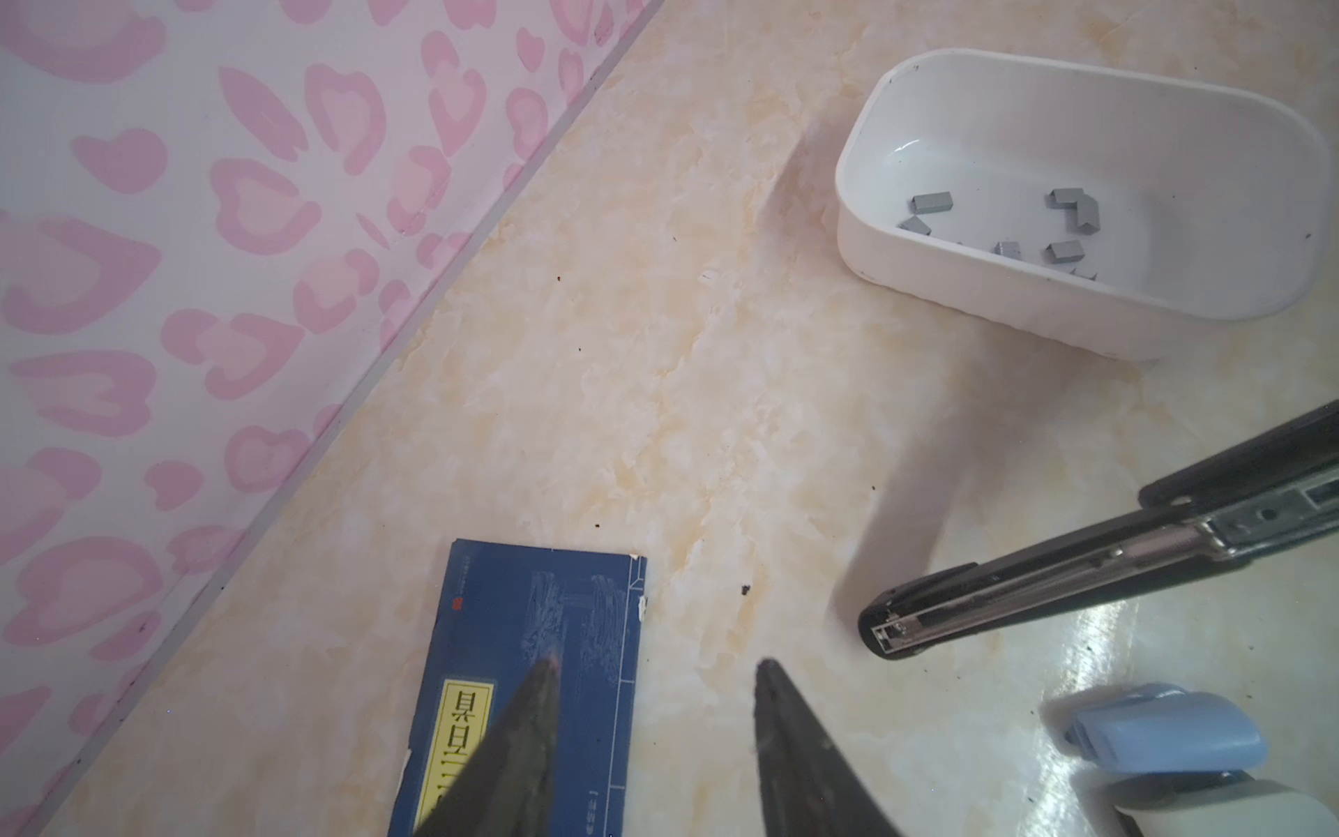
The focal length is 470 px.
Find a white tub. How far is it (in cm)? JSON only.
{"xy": [1201, 164], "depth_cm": 30.9}
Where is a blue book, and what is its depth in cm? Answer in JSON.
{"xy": [532, 602], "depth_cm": 30.0}
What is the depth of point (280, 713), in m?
0.318
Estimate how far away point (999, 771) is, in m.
0.240
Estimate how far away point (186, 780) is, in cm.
31.3
